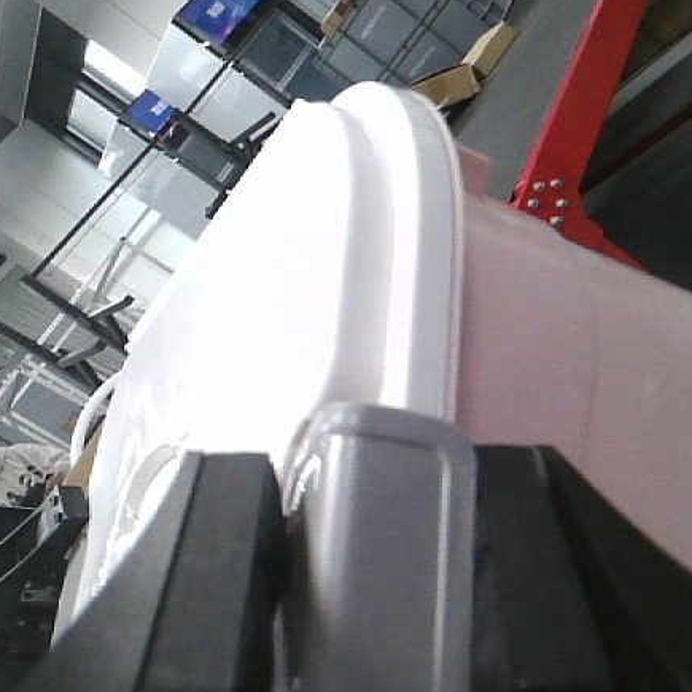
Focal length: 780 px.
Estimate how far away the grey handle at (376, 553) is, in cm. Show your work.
Real span ~ 2.2 cm
Edge pixels: (291, 553), (470, 555)
Apparent span = sqrt((470 - 291)**2 + (555 - 553)**2) = 179 px
Depth = focal length * real span / apparent span = 780 * 2.2 / 179 = 9.6 cm
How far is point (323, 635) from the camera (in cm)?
8.7
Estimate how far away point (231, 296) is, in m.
0.21
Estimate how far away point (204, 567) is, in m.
0.08
